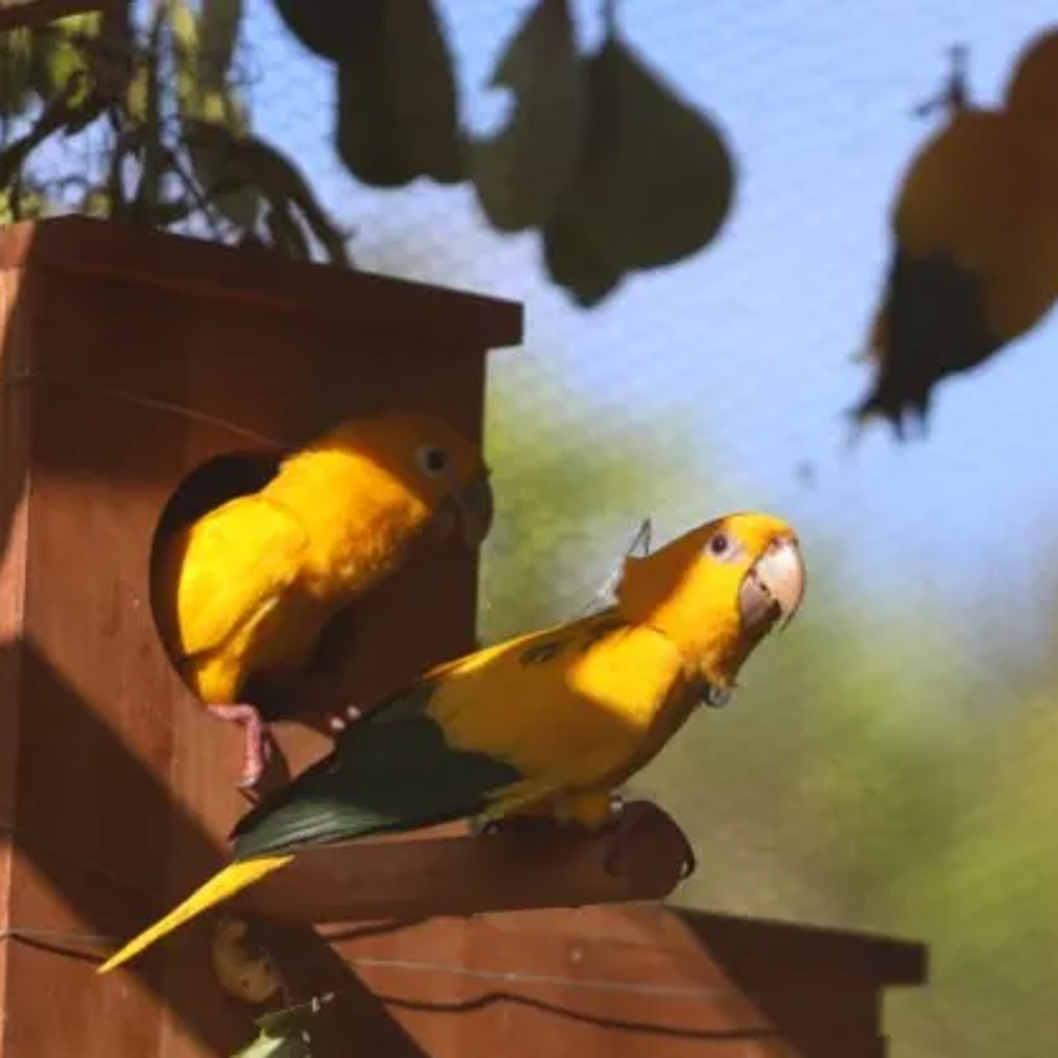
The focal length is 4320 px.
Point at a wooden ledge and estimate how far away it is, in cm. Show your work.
Location: (479, 873)
Edge pixels: (240, 899), (687, 853)
Size in pixels = √((687 - 240)² + (899 - 853)²) = 449 px
Actual size ≈ 18.5 cm
Distance = focal length · actual size / size in pixels = 4320 · 18.5 / 449 = 178.0 cm
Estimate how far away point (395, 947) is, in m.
1.979
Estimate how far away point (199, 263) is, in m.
1.893
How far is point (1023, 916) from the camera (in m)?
2.337
